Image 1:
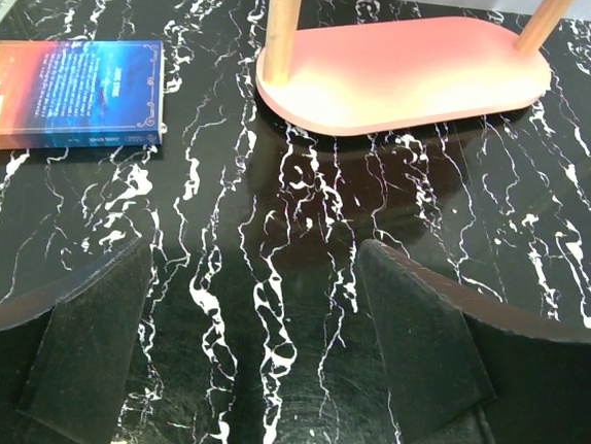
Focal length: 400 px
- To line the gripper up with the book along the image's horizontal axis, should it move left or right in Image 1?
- Left.
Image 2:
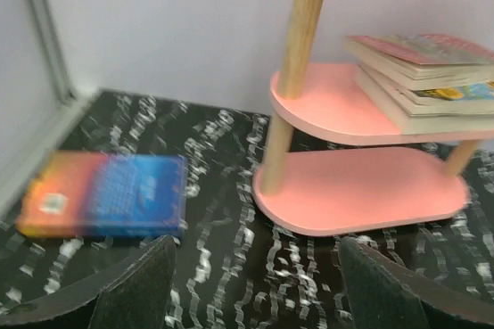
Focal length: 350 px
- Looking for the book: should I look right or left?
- Left.
